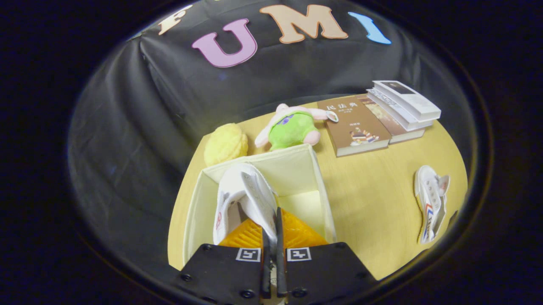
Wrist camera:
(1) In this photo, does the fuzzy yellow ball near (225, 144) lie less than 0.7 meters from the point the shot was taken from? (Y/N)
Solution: Y.
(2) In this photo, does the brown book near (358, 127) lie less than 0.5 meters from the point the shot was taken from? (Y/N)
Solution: Y.
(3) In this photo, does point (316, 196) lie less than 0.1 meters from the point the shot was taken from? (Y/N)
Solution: N.
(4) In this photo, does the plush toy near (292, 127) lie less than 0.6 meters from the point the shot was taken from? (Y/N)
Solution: Y.
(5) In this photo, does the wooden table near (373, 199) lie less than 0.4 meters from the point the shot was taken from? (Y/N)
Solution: Y.
